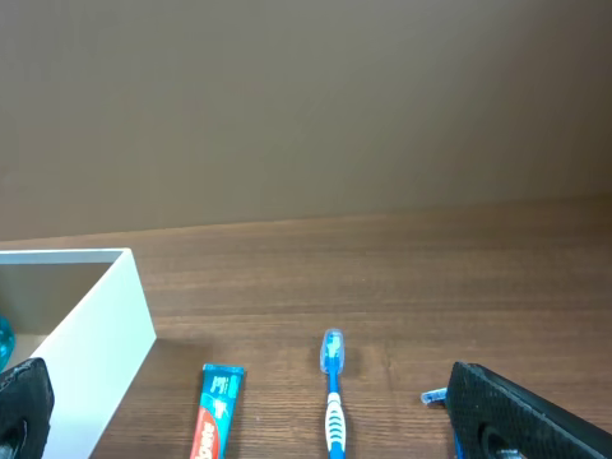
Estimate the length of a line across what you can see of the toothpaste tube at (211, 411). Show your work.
Real size ≈ 2.4 cm
Endpoints: (199, 410), (232, 415)
Size in pixels = sqrt((232 - 199)^2 + (415 - 410)^2) = 33 px
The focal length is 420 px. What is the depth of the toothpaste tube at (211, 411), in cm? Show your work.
Depth = focal length * real size / size in pixels = 420 * 2.4 / 33 = 30.5 cm
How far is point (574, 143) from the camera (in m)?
0.547
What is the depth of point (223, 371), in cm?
34.1
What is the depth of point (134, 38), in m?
0.526
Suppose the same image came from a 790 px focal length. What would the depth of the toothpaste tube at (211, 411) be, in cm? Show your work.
Depth = focal length * real size / size in pixels = 790 * 2.4 / 33 = 57.5 cm
